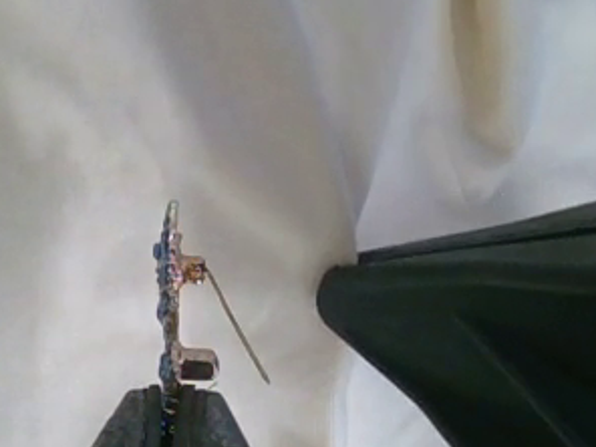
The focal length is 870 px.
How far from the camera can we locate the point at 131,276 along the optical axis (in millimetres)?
196

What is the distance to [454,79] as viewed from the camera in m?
0.248

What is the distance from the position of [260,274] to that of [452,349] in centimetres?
7.1

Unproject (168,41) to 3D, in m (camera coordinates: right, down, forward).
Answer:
(-0.029, -0.040, 0.193)

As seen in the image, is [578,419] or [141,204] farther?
[141,204]

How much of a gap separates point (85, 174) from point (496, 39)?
128 millimetres

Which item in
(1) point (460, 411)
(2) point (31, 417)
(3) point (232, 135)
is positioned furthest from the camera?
(3) point (232, 135)

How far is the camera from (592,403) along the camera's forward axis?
13.9 centimetres

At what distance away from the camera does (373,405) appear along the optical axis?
252 mm

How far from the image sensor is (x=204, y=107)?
0.201m

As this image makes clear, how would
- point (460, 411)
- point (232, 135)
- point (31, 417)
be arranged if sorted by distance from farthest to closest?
point (232, 135)
point (31, 417)
point (460, 411)

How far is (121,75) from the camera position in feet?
0.614

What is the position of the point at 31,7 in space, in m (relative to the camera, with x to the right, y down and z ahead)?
(-0.054, -0.043, 0.172)

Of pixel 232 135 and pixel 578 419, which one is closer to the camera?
pixel 578 419

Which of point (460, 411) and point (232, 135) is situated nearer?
point (460, 411)

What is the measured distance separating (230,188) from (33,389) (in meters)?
0.066

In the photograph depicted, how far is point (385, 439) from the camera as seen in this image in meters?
0.257

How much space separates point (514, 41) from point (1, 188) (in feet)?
0.505

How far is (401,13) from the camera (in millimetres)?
233

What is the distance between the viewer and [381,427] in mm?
255

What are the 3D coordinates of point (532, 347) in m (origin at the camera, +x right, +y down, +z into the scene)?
(0.037, 0.020, 0.144)

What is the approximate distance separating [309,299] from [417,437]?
0.068 meters

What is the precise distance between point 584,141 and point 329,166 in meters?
0.105
